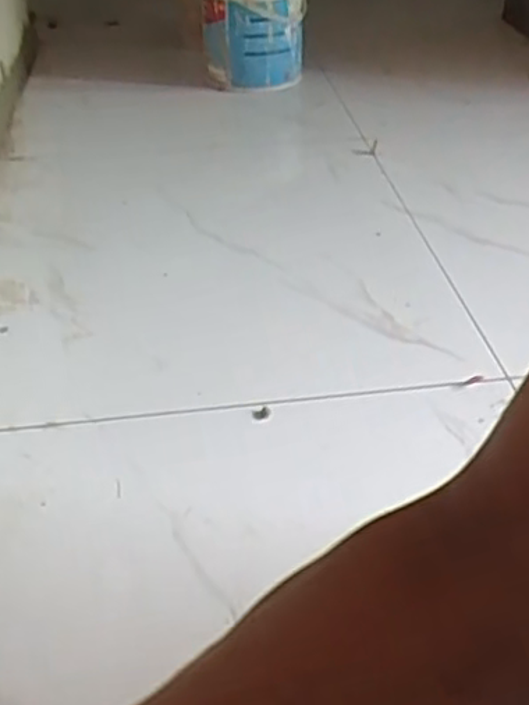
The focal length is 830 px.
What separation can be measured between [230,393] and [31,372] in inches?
7.48

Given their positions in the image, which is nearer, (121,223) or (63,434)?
(63,434)

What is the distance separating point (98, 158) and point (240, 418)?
26.38 inches

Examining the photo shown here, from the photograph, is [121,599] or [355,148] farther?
[355,148]

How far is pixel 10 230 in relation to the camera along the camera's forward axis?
1.055 metres

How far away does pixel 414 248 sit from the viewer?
1024 millimetres

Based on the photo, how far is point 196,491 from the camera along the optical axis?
2.195 feet

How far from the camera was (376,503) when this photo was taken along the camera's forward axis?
2.200 feet

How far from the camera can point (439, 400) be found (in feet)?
2.508

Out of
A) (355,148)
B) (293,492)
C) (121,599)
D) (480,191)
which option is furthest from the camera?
(355,148)

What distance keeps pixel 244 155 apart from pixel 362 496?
743 millimetres

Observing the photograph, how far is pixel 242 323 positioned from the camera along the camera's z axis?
0.882 m

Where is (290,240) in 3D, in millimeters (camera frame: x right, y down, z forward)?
(32, -140, 1026)

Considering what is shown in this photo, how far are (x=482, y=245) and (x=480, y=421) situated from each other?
33.8 centimetres

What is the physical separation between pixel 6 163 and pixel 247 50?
20.47 inches

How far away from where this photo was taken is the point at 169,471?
0.686 meters

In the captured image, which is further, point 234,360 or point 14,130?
point 14,130

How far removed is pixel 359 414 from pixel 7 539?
0.313 metres

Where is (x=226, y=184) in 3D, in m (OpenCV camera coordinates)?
(-0.054, -0.238, 1.161)

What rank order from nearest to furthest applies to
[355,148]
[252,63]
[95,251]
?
1. [95,251]
2. [355,148]
3. [252,63]

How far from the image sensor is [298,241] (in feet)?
3.366

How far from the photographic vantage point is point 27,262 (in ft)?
3.188

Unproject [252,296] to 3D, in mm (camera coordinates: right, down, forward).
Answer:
(-13, -62, 910)
